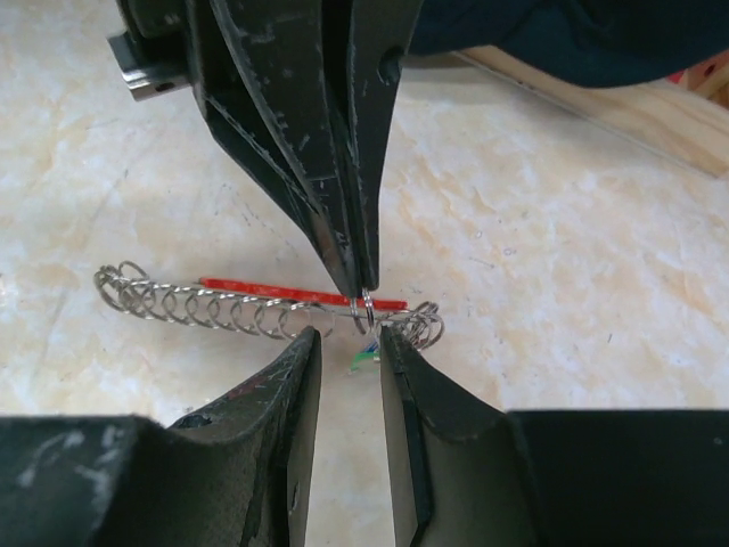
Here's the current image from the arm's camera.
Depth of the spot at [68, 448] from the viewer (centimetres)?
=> 3.2 centimetres
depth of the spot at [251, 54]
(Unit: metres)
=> 0.087 metres
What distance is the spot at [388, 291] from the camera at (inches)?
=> 11.1 inches
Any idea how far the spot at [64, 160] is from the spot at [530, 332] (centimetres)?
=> 31.2 centimetres
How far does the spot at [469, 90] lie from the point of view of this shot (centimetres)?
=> 37.5 centimetres
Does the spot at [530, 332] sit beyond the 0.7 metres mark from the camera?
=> no
